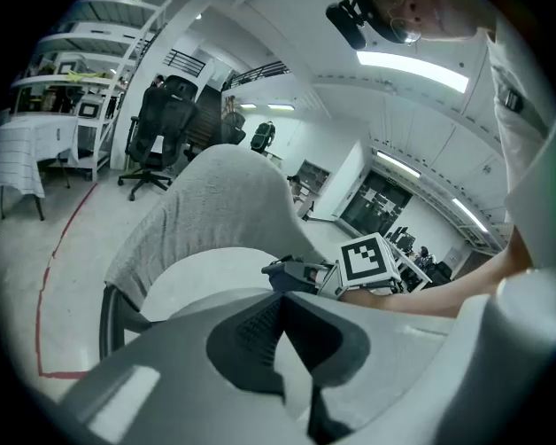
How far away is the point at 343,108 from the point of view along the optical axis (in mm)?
2403

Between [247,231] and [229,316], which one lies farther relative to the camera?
[247,231]

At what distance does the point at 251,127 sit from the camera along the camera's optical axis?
4.768 m

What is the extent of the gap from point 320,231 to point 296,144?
2.588m

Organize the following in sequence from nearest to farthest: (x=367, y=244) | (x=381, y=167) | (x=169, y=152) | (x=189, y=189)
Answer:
(x=367, y=244), (x=189, y=189), (x=169, y=152), (x=381, y=167)

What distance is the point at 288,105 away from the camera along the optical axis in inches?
123.38

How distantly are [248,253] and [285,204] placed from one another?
90.2 cm

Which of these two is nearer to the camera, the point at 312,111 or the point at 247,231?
the point at 247,231

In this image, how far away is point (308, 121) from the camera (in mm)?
3329

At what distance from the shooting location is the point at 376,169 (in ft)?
12.878

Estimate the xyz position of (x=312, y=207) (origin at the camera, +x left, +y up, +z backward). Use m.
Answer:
(-0.846, 0.357, -3.172)

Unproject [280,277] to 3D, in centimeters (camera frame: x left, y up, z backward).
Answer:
(-0.4, -11.5, -26.9)

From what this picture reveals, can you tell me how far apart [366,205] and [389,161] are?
68.44 inches

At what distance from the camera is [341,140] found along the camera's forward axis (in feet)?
9.159

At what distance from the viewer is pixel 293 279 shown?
239 millimetres

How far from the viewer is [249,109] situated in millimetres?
4980

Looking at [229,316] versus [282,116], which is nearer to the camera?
[229,316]

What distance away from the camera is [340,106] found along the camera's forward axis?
2.407 meters

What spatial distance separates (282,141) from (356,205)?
3.457 meters

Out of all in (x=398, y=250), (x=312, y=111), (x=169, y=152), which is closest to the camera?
(x=169, y=152)

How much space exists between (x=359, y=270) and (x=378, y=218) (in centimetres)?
530.2

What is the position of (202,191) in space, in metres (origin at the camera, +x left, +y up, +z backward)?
(0.155, 0.063, -0.252)

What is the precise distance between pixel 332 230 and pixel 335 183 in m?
1.332
